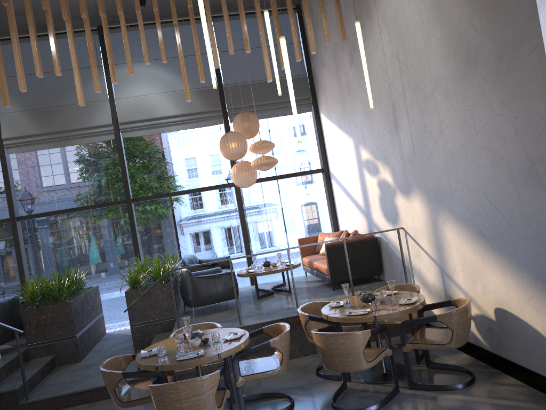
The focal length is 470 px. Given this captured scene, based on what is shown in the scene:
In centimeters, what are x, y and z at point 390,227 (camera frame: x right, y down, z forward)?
(169, 32, 681)

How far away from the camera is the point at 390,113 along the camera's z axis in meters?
6.17

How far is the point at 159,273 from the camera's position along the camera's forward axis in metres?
7.28

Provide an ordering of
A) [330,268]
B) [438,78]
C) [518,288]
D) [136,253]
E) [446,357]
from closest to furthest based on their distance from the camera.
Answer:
1. [518,288]
2. [438,78]
3. [446,357]
4. [330,268]
5. [136,253]

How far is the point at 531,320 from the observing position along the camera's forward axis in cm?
403

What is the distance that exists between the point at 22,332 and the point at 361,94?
217 inches

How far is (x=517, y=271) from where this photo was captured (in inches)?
162

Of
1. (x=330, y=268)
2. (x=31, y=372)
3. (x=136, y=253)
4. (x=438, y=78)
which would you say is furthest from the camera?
(x=136, y=253)

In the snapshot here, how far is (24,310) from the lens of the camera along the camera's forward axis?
6.88 meters

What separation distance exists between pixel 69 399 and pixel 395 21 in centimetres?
593

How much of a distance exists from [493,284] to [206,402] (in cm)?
285

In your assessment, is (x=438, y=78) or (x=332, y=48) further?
(x=332, y=48)

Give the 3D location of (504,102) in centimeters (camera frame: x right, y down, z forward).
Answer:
(192, -85, 391)

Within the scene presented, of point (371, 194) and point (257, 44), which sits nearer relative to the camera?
point (371, 194)

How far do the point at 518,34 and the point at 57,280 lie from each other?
6750mm

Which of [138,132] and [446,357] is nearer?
[446,357]

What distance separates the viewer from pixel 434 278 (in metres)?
5.69

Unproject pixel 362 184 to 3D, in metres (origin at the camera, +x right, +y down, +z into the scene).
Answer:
(1.45, -0.33, 7.65)

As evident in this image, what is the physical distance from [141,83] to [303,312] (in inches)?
228

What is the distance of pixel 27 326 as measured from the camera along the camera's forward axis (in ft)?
22.6

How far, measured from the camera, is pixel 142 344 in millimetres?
7099

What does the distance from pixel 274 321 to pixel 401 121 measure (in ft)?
9.75

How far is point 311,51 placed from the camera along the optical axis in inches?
263
